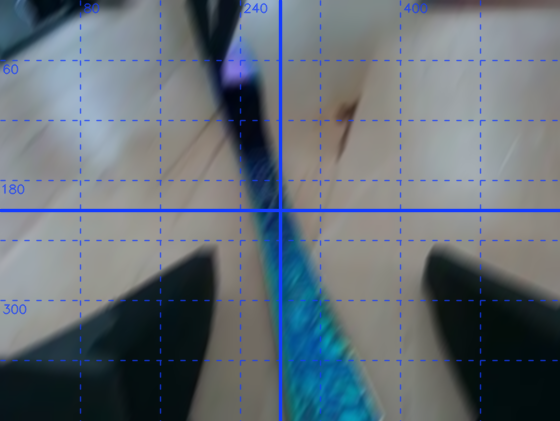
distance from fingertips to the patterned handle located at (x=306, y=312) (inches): 0.7
